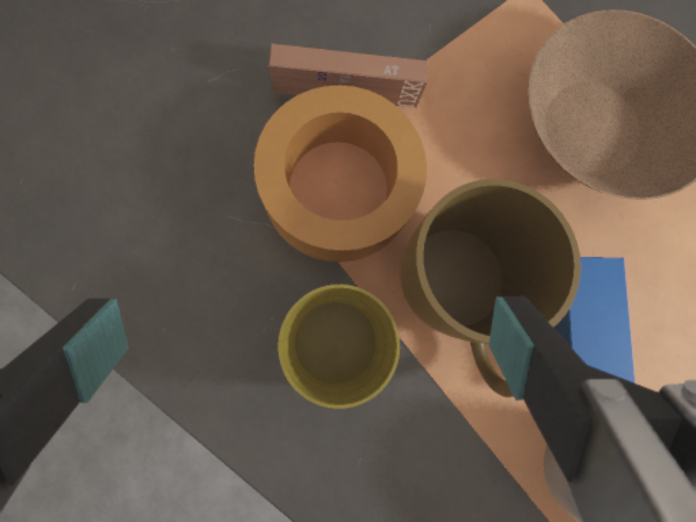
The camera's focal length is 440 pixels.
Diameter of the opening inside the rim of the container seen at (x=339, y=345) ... 6.6 cm
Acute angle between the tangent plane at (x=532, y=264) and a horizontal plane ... 86 degrees
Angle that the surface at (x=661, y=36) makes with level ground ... 60 degrees
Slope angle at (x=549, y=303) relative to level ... 89 degrees
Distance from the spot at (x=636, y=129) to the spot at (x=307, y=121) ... 27.1 cm
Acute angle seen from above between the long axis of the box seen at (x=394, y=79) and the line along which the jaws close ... 5 degrees
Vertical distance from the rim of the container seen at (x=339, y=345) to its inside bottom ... 7.0 cm
